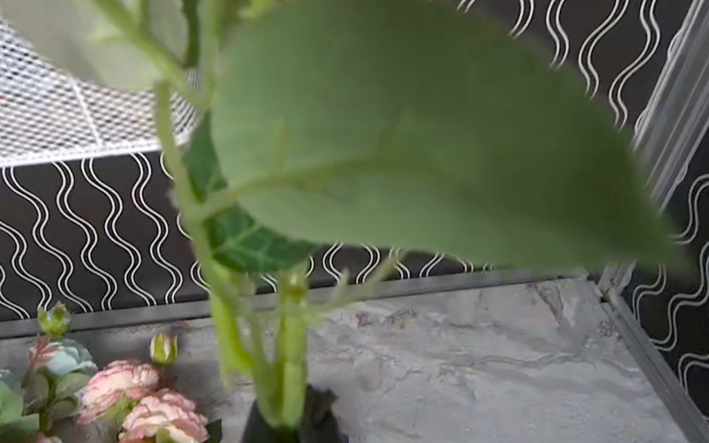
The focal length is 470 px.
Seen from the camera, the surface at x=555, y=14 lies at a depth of 42.0 cm.
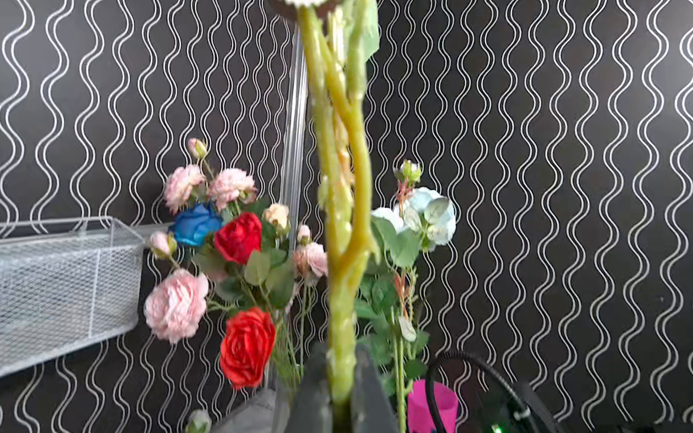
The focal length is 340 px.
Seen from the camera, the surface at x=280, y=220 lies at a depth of 64.0 cm.
